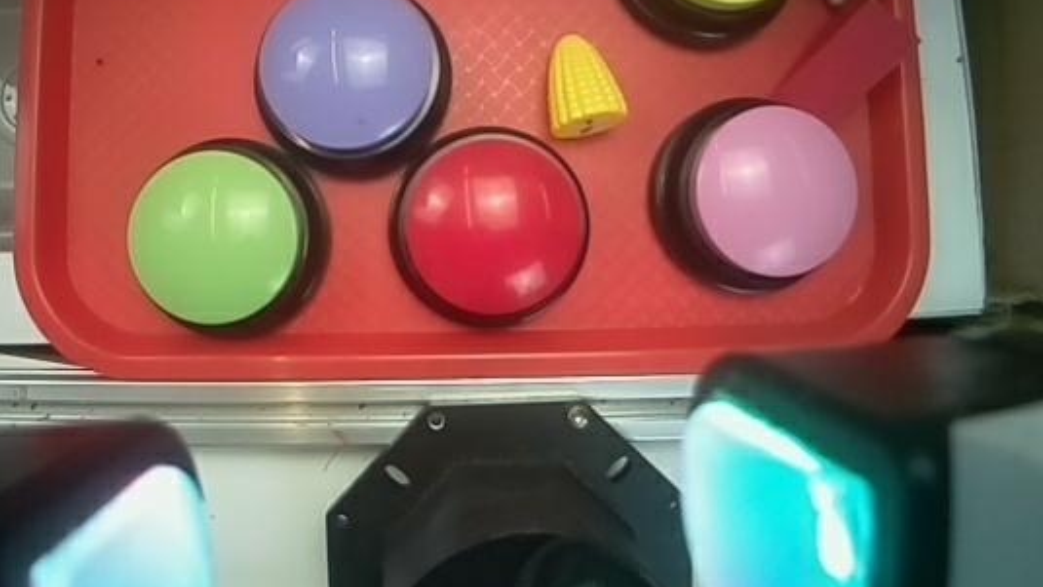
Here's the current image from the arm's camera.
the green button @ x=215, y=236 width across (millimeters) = 73
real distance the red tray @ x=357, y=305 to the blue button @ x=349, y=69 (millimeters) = 104
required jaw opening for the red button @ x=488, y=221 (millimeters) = 79
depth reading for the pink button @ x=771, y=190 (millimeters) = 263
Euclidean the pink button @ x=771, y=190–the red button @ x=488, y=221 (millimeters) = 118
